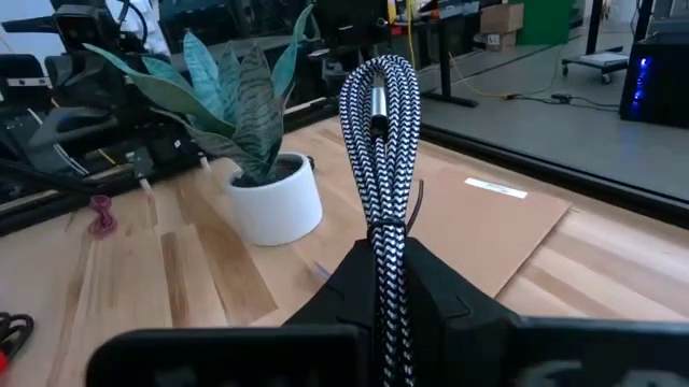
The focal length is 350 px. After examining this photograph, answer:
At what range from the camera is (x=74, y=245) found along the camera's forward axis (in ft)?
1.559

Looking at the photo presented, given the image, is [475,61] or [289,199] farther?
[475,61]

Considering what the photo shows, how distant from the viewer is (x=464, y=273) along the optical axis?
0.289 m

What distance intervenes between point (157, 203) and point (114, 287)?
194mm

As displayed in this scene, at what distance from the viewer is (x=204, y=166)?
641 millimetres

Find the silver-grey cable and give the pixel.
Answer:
(379, 161)

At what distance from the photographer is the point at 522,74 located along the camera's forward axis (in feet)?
11.702

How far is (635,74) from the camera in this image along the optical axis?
7.328 ft

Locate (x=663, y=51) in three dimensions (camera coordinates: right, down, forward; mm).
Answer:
(1884, -861, 2079)

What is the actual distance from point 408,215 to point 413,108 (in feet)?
0.897

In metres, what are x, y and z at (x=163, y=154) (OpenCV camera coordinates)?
(-0.340, -0.072, 0.629)

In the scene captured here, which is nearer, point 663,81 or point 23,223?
point 23,223

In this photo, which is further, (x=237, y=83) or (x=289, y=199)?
(x=289, y=199)

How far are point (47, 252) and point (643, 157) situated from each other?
8.190 feet

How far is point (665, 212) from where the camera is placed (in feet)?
1.025

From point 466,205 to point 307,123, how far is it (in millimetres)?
461

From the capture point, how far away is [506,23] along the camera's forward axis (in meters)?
4.256

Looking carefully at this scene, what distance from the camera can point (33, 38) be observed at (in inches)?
15.86
